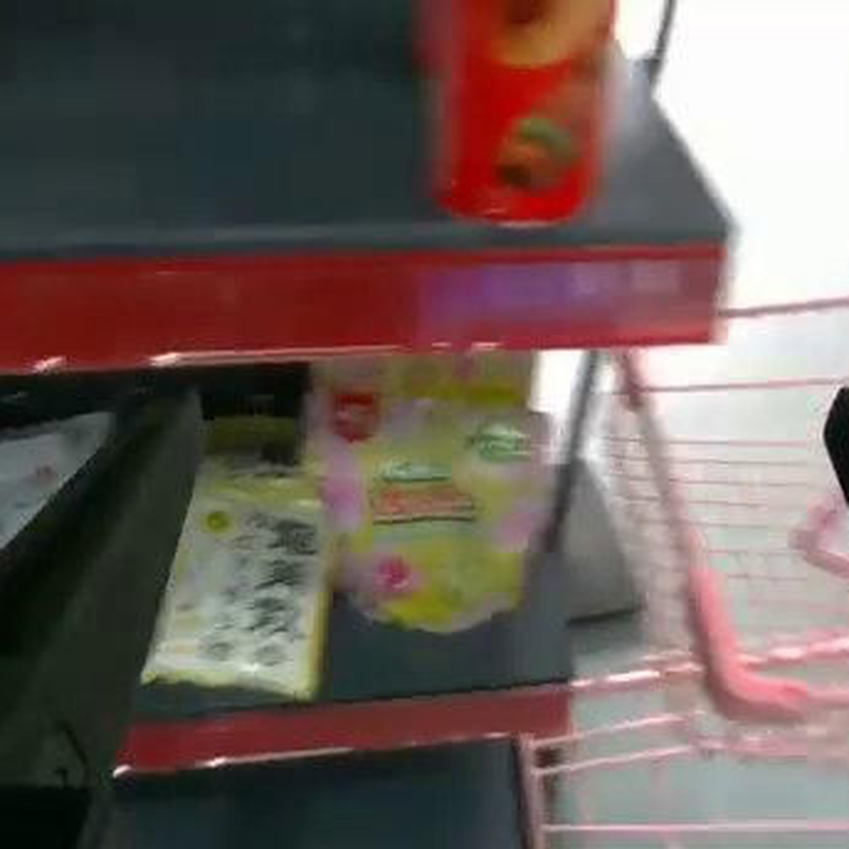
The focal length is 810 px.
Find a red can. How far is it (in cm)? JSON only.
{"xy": [519, 72], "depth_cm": 26.3}
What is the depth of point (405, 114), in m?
0.370
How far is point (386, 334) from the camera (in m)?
0.313
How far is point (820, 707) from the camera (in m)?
0.413
